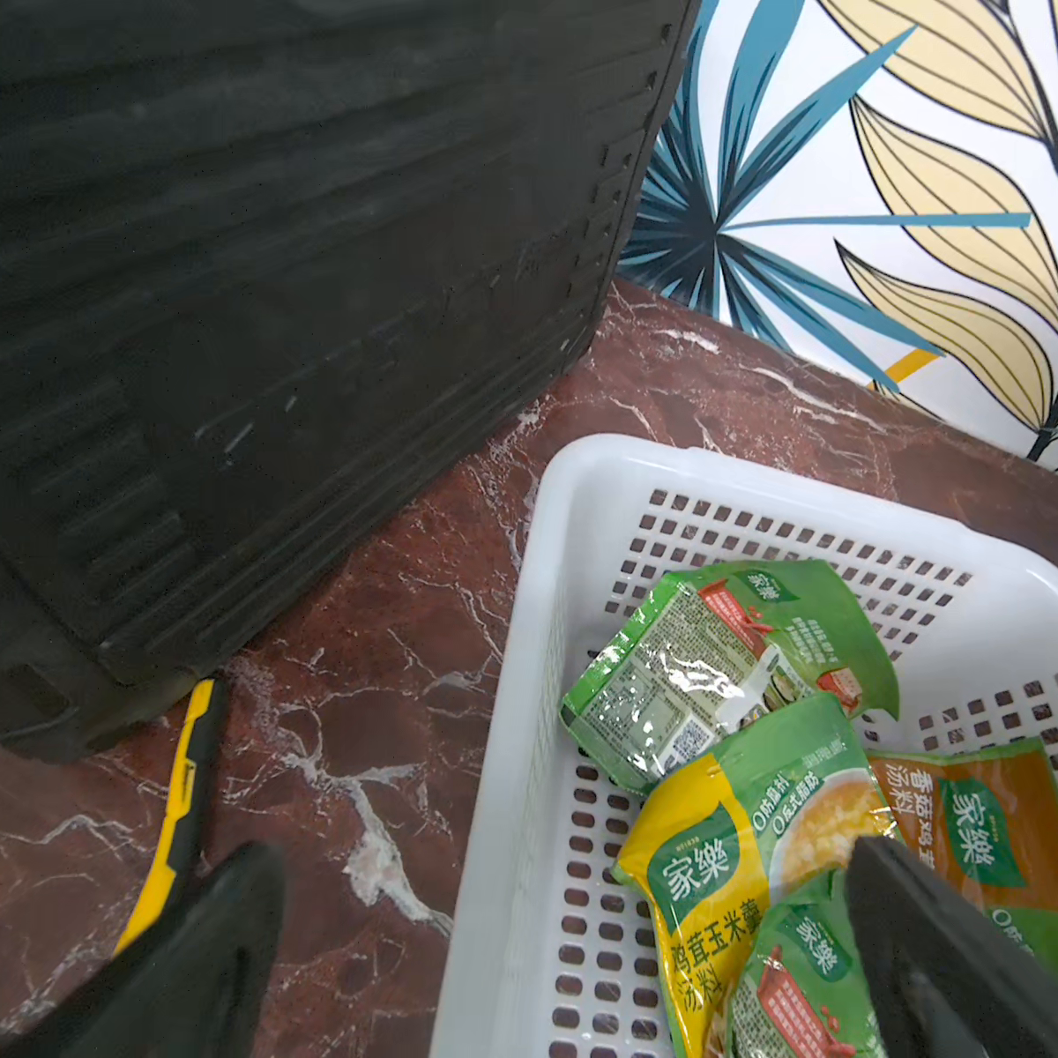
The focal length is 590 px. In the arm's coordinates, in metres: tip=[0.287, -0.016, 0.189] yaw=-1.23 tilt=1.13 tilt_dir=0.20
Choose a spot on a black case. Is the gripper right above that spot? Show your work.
Black case: at (157, 270)
Where the gripper would land: (482, 913)
Gap right in the image: about -0.098 m
Gap up in the image: about 0.108 m
Image right, in the arm's axes = (cos(yaw), sin(yaw)) = (cos(-1.23), sin(-1.23)) = (0.334, -0.942)
Image up, in the arm's axes = (-sin(yaw), cos(yaw)) = (0.942, 0.334)
Move = gap right * image right + gap up * image up = -0.098 * (0.334, -0.942) + 0.108 * (0.942, 0.334) = (0.069, 0.128) m
New position = tip + move = (0.287, -0.016) + (0.069, 0.128) = (0.356, 0.112) m
Distance to move = sqrt(0.069^2 + 0.128^2) = 0.145 m
Lined up (within 0.02 m)? 0.145 >= 0.02, so no
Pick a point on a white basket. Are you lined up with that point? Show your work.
White basket: at (1003, 651)
Where the gripper would land: (482, 913)
Gap right in the image: about 0.253 m
Gap up in the image: about 0.111 m
Image right, in the arm's axes = (cos(yaw), sin(yaw)) = (cos(-1.23), sin(-1.23)) = (0.334, -0.942)
Image up, in the arm's axes = (-sin(yaw), cos(yaw)) = (0.942, 0.334)
Move = gap right * image right + gap up * image up = 0.253 * (0.334, -0.942) + 0.111 * (0.942, 0.334) = (0.189, -0.201) m
New position = tip + move = (0.287, -0.016) + (0.189, -0.201) = (0.476, -0.217) m
Distance to move = sqrt(0.189^2 + (-0.201)^2) = 0.276 m
Lined up (within 0.02 m)? 0.276 >= 0.02, so no
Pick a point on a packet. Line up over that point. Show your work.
Packet: at (739, 637)
Where the gripper would land: (482, 913)
Gap right in the image: about 0.129 m
Gap up in the image: about 0.119 m
Image right, in the arm's axes = (cos(yaw), sin(yaw)) = (cos(-1.23), sin(-1.23)) = (0.334, -0.942)
Image up, in the arm's axes = (-sin(yaw), cos(yaw)) = (0.942, 0.334)
Move = gap right * image right + gap up * image up = 0.129 * (0.334, -0.942) + 0.119 * (0.942, 0.334) = (0.155, -0.082) m
New position = tip + move = (0.287, -0.016) + (0.155, -0.082) = (0.442, -0.098) m
Distance to move = sqrt(0.155^2 + (-0.082)^2) = 0.175 m
Already lined up (within 0.02 m)? 0.175 >= 0.02, so no
